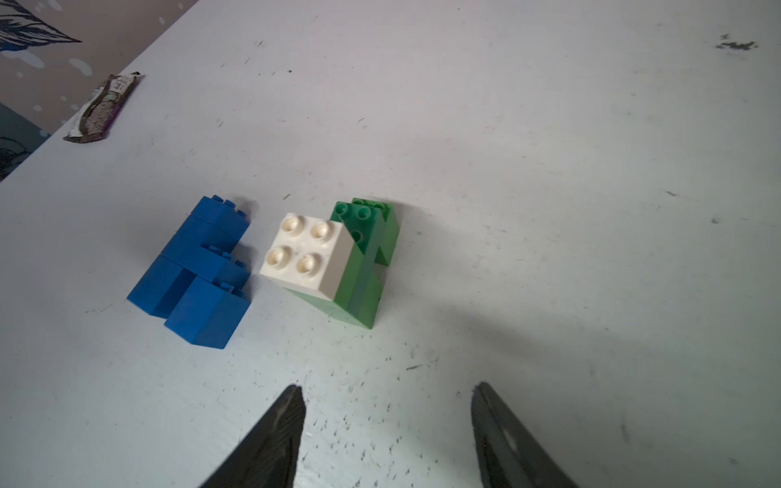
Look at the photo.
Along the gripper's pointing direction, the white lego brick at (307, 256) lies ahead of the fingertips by 4cm.
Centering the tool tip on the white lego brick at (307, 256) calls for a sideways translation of 4cm left.
